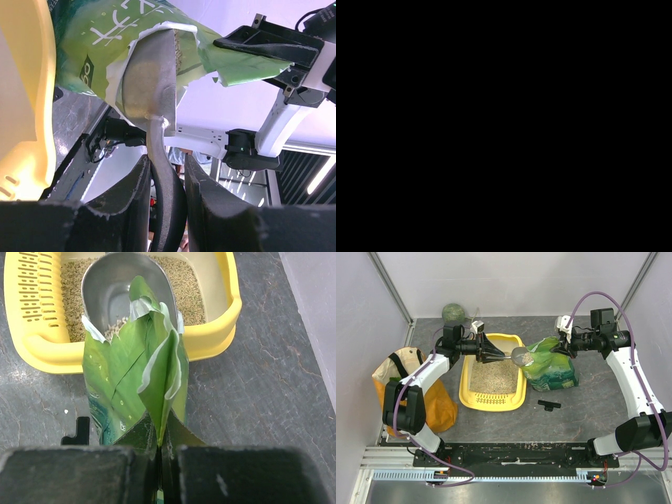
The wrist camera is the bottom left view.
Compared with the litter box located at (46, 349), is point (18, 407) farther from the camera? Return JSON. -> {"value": true}
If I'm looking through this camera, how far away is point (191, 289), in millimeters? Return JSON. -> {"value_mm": 484}
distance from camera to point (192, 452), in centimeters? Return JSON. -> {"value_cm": 3.4}
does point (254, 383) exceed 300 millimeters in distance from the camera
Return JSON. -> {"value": true}
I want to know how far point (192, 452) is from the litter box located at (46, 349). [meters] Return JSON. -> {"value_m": 0.326}
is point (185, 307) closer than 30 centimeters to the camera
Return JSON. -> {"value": false}
